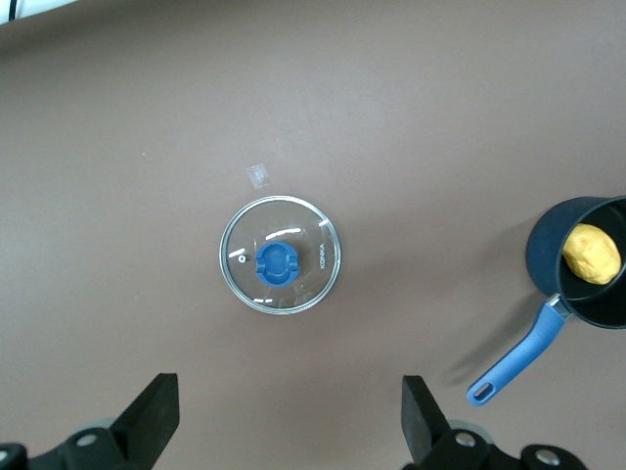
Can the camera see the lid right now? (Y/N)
Y
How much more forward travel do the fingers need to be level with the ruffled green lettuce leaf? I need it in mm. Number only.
not in view
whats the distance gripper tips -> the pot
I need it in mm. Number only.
450
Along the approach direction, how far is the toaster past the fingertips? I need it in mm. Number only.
not visible
